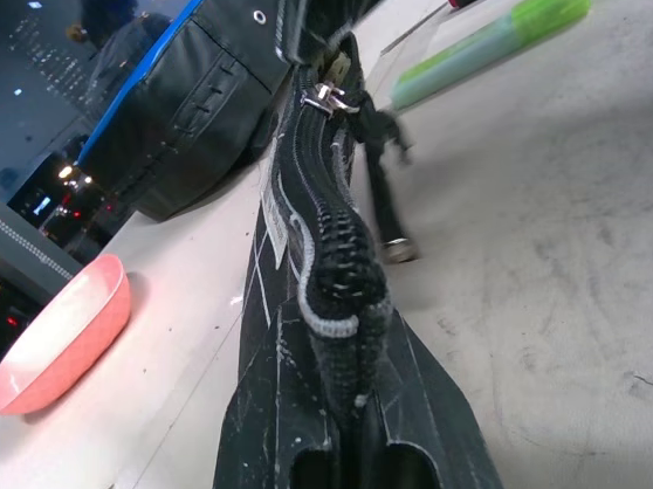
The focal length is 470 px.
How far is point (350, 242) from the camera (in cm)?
6.4
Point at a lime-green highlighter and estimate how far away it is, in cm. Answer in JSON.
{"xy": [493, 42], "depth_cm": 25.8}
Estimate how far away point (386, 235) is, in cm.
19.6
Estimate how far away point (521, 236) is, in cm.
16.4
